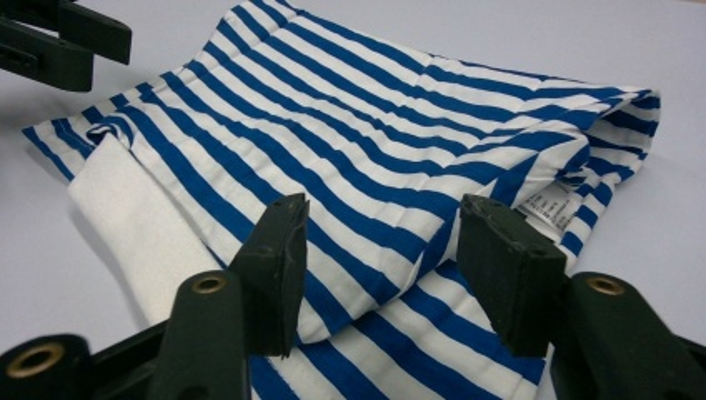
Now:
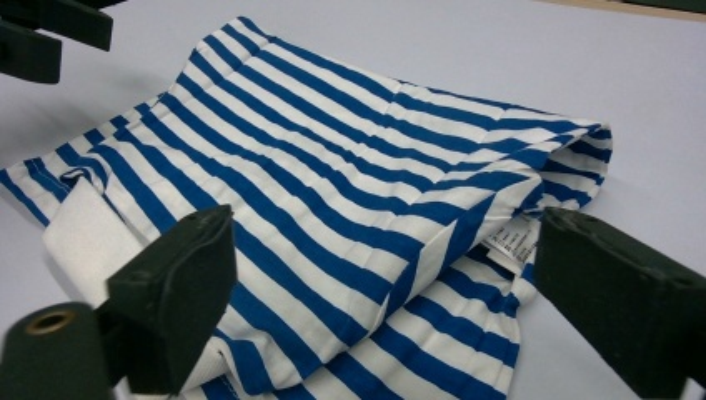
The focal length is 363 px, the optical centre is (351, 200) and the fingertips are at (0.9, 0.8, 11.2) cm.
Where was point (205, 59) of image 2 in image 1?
[233, 28]
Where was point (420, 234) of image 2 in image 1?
[457, 192]
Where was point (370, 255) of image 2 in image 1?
[403, 215]
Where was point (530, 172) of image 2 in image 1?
[576, 132]
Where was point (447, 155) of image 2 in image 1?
[481, 124]
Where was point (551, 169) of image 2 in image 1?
[589, 143]
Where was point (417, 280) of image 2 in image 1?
[451, 241]
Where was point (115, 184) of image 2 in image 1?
[141, 141]
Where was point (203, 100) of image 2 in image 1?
[230, 68]
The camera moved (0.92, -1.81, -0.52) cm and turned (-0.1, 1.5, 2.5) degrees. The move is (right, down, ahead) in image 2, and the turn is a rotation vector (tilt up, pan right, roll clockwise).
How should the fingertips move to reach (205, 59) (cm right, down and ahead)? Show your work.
In image 1: (233, 28)
Lens distortion: small
With the camera's turn undone = (233, 28) rotated by (0.1, -1.5, -2.5) degrees = (215, 31)
Parallax in y = 31 − 59 = -28 px
Pixels from centre = 31 − 200 = -169 px
Depth = (focal length × move down − pixels from centre × move ahead) ÷ parallax = (363 × (-1.81) − (-169) × (-0.52)) ÷ (-28) = (-657.03 − 87.88) ÷ (-28) = -744.91 ÷ (-28) = 26.6 cm
Right of the camera ≈ -10.8 cm
Down from the camera ≈ -10.5 cm
Offset = (right, down, depth) − fingertips = (-10.8, -10.5, 26.6) − (0.9, 0.8, 11.2) = (-11.7, -11.3, 15.4) cm
Between the fingers? no
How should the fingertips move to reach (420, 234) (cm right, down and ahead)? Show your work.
In image 1: (457, 192)
Lens distortion: small
With the camera's turn undone = (457, 192) rotated by (0.1, -1.5, -2.5) degrees = (446, 187)
Parallax in y = 187 − 234 = -47 px
Pixels from centre = 187 − 200 = -13 px
Depth = (focal length × move down − pixels from centre × move ahead) ÷ parallax = (363 × (-1.81) − (-13) × (-0.52)) ÷ (-47) = (-657.03 − 6.76) ÷ (-47) = -663.79 ÷ (-47) = 14.1 cm
Right of the camera = (x − centre x) × depth ÷ focal length = (420 − 351) × 14.1 ÷ 363 = 2.7 cm
Down from the camera = (y − centre y) × depth ÷ focal length = (234 − 200) × 14.1 ÷ 363 = 1.3 cm
Offset = (right, down, depth) − fingertips = (2.7, 1.3, 14.1) − (0.9, 0.8, 11.2) = (1.8, 0.5, 2.9) cm
Between the fingers? no
